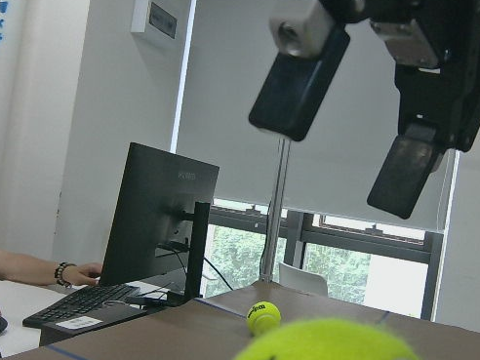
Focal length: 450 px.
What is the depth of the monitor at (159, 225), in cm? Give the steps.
Actual size ≈ 30.9 cm
Edge pixels: (151, 276), (171, 153)
Size in the image = sqrt((171 - 151)^2 + (276 - 153)^2) = 125 px
Depth = focal length * actual size / size in the image = 450 * 30.9 / 125 = 111.2 cm
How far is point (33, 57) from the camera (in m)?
2.105
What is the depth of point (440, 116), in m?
0.207
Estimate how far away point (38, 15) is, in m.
2.110
